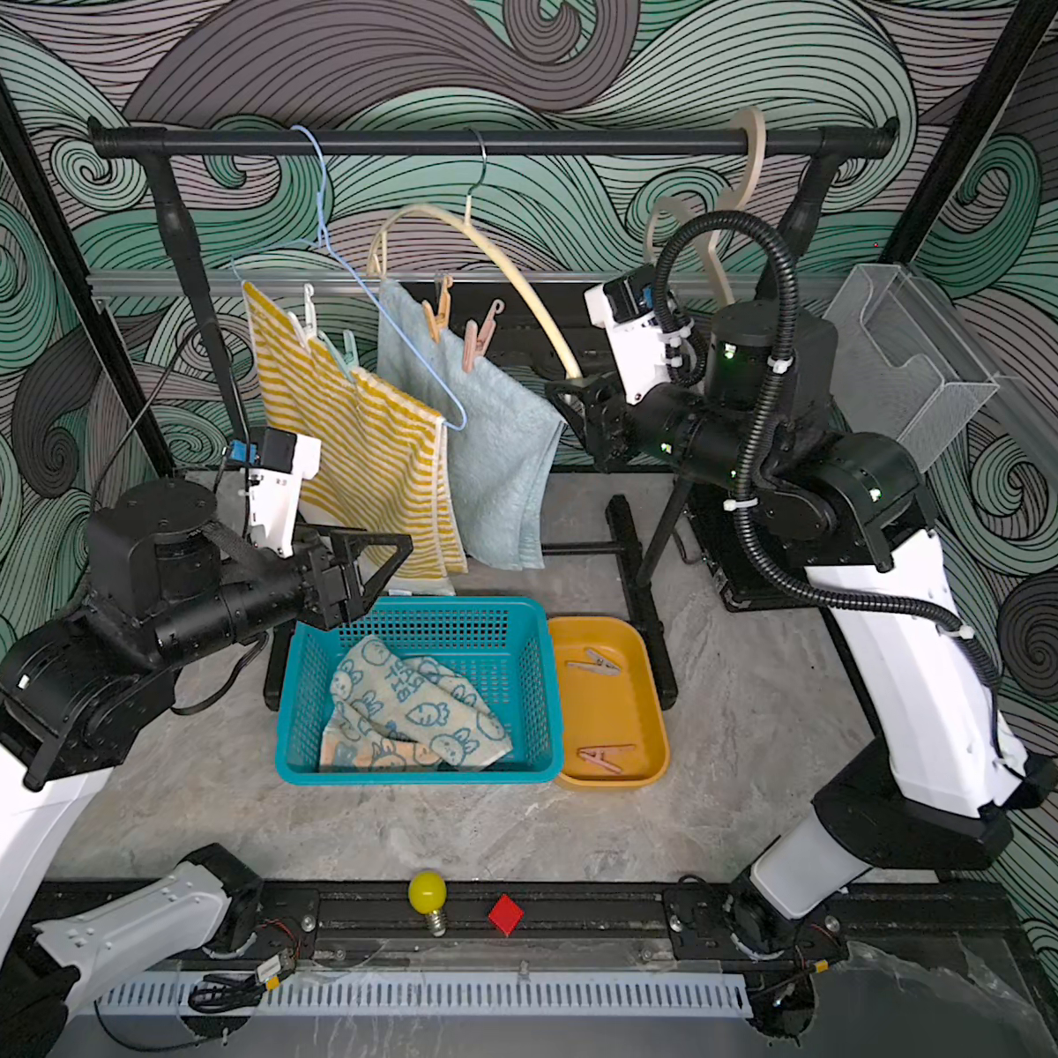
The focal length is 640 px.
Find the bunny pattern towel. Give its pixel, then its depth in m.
(391, 711), 0.880 m
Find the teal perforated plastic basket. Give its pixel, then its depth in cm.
(502, 647), 97.0 cm
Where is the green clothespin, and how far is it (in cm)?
(350, 356), 67.0 cm
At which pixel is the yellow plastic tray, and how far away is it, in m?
(614, 725), 0.903 m
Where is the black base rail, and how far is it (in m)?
(324, 927), 0.753 m
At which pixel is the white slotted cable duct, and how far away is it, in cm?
(687, 994), 71.2 cm
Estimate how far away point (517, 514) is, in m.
0.710
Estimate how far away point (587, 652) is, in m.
0.976
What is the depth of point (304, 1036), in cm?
68.8
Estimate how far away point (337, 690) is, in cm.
92.1
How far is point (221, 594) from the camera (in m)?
0.430
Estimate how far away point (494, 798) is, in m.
0.849
